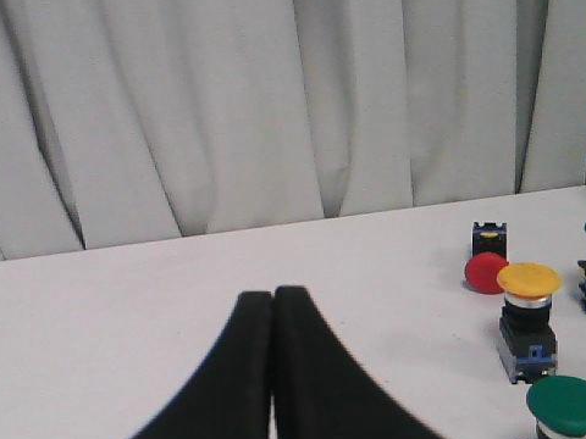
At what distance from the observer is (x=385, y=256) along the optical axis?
597mm

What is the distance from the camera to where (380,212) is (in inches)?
27.18

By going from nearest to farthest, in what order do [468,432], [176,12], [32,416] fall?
[468,432] → [32,416] → [176,12]

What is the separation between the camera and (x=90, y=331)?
20.99 inches

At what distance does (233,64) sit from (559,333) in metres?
0.378

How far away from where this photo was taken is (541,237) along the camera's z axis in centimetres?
60.2

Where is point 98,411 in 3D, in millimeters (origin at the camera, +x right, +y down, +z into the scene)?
(-139, 137, 435)

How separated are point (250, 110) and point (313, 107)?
0.067 metres

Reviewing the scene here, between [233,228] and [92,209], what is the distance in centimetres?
15.6

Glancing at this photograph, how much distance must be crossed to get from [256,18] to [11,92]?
25.3 cm

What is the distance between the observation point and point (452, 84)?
0.632 m

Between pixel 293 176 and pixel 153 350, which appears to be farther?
pixel 293 176

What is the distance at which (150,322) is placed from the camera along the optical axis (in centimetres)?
53.5

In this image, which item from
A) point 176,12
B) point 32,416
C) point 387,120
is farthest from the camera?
point 387,120

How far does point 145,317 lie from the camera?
1.779 ft

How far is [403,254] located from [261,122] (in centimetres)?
19.9

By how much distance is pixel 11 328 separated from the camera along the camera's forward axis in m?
0.551

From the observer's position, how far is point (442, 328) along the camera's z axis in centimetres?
48.2

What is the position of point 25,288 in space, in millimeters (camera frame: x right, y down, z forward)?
(-274, 70, 617)

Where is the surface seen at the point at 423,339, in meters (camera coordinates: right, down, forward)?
(0.101, 0.093, 0.471)

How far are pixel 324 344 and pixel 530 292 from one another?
32.6cm

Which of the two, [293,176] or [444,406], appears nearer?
[444,406]

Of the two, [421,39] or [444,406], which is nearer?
[444,406]
